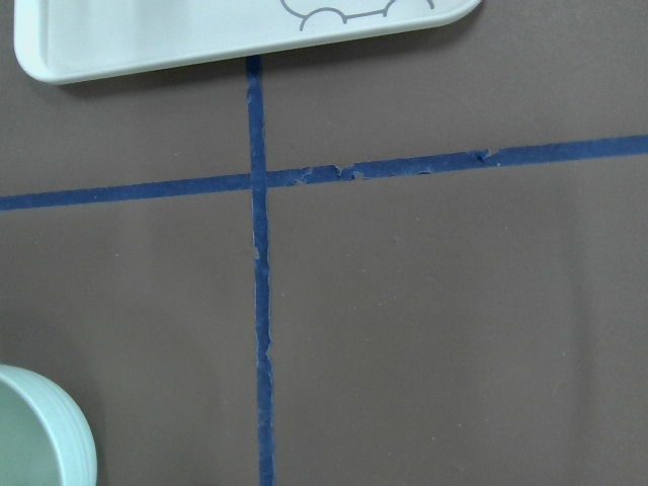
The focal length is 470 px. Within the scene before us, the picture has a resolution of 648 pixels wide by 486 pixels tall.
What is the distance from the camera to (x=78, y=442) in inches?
10.20

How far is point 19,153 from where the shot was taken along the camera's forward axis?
32.7cm

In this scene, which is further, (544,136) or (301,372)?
(301,372)

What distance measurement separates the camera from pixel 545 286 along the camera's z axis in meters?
0.25

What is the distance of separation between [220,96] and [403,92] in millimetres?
114

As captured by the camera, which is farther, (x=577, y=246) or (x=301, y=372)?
(x=301, y=372)

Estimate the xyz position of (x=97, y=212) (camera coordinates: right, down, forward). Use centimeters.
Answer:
(-15.1, -1.9, 31.0)

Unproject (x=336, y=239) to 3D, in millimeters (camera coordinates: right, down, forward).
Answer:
(7, -1, 273)

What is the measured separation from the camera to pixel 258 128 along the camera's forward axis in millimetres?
288

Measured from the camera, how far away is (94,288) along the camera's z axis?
30.8 centimetres

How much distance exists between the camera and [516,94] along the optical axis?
0.26 m

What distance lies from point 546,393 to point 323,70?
21.9 cm

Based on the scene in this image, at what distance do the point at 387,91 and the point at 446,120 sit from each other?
3.8cm

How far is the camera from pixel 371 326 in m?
0.27

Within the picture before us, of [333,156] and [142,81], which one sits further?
[142,81]

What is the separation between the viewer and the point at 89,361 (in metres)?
0.30

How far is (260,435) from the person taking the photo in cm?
27.7

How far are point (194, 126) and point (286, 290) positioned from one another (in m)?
0.12

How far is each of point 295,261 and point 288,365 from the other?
0.200 ft

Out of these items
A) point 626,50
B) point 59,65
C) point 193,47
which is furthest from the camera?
point 59,65

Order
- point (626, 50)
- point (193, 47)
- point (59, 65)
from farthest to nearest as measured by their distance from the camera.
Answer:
point (59, 65)
point (193, 47)
point (626, 50)

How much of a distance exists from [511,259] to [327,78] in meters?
0.15

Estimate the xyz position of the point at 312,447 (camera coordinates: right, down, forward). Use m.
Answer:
(-0.007, 0.119, 0.270)
